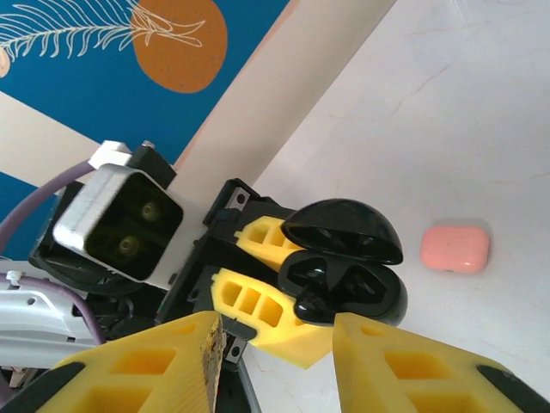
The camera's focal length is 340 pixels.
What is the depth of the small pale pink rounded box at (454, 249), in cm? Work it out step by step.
Real span ≈ 4.6 cm
Endpoints: (454, 271), (456, 223)
Span in pixels = √((456 − 454)² + (271 − 223)²) = 48 px
Distance from the camera = focal length × real span ÷ span in pixels = 340 × 4.6 ÷ 48 = 32.6 cm
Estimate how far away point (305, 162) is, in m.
0.565
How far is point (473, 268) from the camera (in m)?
0.299
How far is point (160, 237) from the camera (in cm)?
15.9
